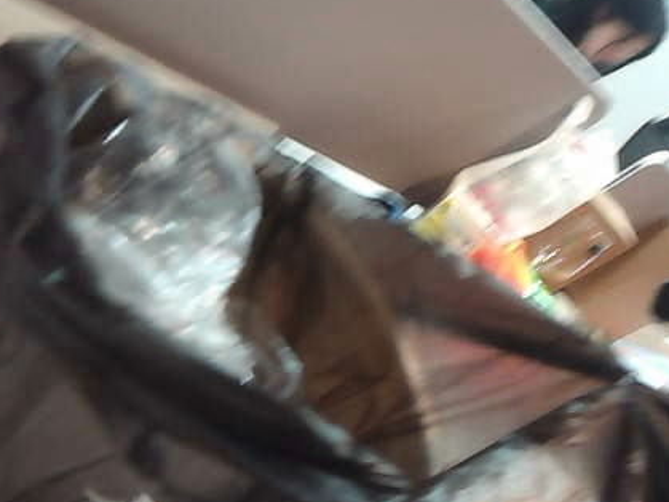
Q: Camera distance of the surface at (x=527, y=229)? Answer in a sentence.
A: The image puts the surface at (x=527, y=229) at a depth of 1023mm.
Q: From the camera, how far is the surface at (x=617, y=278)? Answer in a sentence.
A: The image puts the surface at (x=617, y=278) at a depth of 1342mm.
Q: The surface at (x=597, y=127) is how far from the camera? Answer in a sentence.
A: From the viewpoint of this photo, the surface at (x=597, y=127) is 1040mm away.
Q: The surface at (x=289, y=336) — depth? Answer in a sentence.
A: Judging by eye, the surface at (x=289, y=336) is 363mm from the camera.
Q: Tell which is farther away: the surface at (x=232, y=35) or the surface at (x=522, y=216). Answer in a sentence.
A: Of the surface at (x=232, y=35) and the surface at (x=522, y=216), the one with the larger depth is the surface at (x=522, y=216).
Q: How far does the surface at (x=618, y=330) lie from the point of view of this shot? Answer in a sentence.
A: The camera sees the surface at (x=618, y=330) at a depth of 1416mm.
